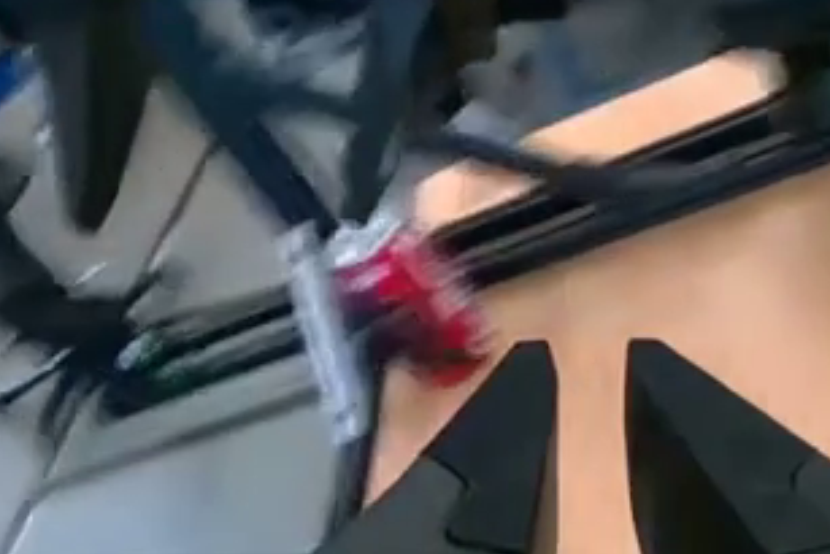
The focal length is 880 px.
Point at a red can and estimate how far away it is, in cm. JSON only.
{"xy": [396, 279], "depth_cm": 55.2}
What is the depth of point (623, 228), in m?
0.637
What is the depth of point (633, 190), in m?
0.647
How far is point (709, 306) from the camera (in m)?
0.544
